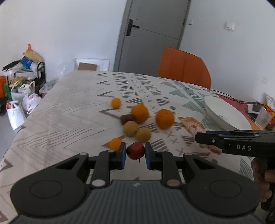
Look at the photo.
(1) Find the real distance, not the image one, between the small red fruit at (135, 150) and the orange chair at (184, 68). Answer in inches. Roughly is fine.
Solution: 35 inches.
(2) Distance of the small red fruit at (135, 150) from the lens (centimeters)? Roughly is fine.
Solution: 13 centimeters.
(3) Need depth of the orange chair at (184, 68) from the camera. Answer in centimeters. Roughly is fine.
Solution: 87 centimeters.
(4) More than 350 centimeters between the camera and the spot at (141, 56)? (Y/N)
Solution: N.
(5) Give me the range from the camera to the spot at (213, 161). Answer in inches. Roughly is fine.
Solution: 8 inches.
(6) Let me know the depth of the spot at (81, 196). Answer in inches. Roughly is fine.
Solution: 2 inches.
